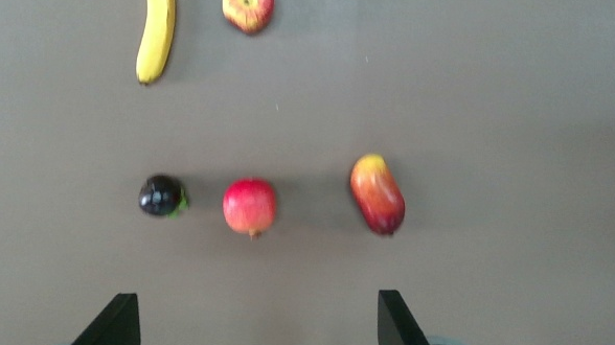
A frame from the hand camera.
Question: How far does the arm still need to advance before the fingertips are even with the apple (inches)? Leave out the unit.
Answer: 15.1

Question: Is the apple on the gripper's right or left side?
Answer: left

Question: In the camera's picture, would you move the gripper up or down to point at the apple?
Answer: up

